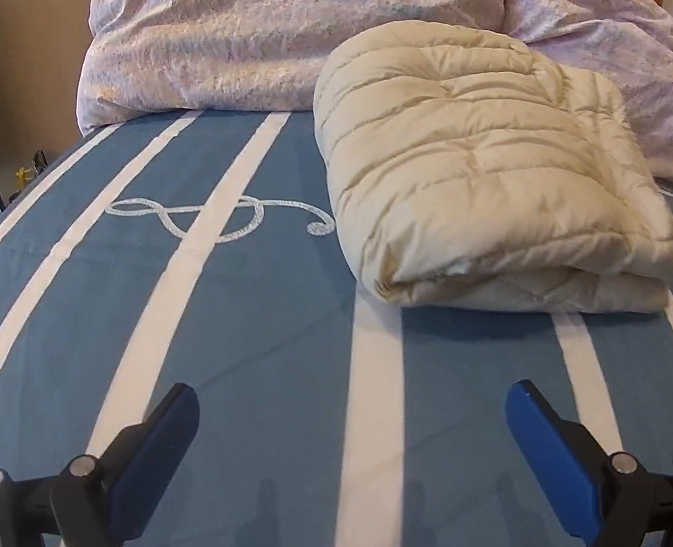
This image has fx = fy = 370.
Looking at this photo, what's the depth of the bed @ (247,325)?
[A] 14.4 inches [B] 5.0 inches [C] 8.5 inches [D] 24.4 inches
C
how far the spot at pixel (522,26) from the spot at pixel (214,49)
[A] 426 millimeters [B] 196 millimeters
A
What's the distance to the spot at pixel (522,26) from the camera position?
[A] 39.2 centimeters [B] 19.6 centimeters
A
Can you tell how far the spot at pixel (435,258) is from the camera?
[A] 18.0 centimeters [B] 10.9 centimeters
A
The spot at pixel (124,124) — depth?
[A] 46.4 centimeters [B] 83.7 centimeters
A
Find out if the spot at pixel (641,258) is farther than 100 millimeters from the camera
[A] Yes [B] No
A
